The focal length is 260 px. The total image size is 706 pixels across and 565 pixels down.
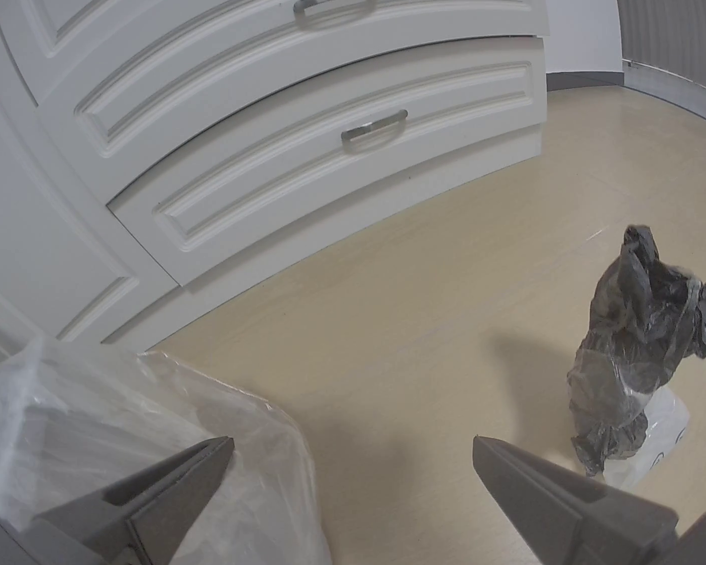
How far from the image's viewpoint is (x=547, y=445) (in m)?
0.17

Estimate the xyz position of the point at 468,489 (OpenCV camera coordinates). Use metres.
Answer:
(0.098, 0.168, 0.164)

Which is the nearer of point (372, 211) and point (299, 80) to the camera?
point (299, 80)

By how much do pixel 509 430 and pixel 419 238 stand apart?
0.999 feet

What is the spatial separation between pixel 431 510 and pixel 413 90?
0.51 metres

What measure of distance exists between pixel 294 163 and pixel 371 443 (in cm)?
37.1

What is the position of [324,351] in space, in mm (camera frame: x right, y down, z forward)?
(-35, 86, 318)

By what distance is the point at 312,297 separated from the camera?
0.40m

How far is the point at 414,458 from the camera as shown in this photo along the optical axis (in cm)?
19.8

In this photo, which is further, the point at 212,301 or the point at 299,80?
the point at 212,301

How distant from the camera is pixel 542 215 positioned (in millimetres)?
367

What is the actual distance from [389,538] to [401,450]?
0.08 m

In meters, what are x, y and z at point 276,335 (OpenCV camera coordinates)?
(-0.112, 0.076, 0.364)

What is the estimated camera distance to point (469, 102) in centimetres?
38.0

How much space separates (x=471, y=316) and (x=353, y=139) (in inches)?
11.78

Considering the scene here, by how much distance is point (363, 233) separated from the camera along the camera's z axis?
18.63 inches

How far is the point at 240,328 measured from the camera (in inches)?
15.83

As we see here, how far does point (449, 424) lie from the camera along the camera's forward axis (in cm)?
21.1

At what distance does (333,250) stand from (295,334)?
179 mm

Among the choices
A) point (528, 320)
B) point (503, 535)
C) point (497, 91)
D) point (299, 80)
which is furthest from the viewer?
point (497, 91)

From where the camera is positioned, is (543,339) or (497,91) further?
(497,91)

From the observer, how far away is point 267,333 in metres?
0.38

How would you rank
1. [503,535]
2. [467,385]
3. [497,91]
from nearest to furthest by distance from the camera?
[503,535], [467,385], [497,91]
